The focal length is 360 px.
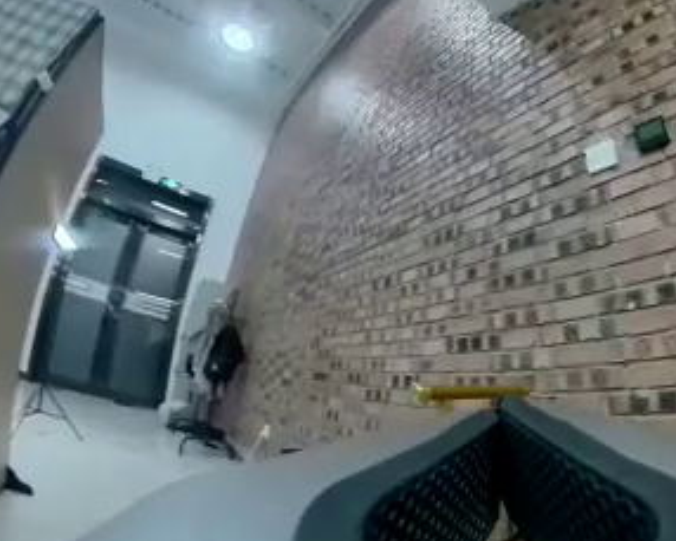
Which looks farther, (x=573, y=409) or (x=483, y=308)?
(x=483, y=308)

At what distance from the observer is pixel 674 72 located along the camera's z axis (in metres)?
0.561

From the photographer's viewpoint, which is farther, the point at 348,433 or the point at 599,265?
the point at 348,433

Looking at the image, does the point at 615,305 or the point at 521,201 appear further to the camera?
the point at 521,201

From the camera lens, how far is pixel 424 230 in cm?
143.2

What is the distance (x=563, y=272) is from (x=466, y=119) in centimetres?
89.1

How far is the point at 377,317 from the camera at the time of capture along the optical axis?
158.4 cm

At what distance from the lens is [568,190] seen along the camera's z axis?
2.724 feet

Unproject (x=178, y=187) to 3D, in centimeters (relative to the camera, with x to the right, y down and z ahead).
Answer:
(-234.9, -112.0, 537.4)

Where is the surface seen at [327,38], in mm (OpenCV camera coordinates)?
(-387, -3370, 4892)

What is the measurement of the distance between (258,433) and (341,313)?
4.438 feet

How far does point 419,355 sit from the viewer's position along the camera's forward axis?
4.142 feet

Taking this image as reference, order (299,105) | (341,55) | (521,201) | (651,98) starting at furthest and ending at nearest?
(299,105), (341,55), (521,201), (651,98)

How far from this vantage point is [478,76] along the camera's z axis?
139.0 cm

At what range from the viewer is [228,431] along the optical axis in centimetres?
347.0

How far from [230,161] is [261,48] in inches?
79.92

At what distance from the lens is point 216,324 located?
11.369 feet

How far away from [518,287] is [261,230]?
145.42 inches

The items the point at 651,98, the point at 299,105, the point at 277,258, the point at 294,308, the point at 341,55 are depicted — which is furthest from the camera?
the point at 299,105

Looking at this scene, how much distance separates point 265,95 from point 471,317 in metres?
6.251

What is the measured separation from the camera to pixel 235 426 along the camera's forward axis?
10.757 ft

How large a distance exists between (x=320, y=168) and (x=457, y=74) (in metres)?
1.632

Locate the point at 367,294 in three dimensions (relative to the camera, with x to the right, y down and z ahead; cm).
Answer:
(13.2, 11.1, 170.8)
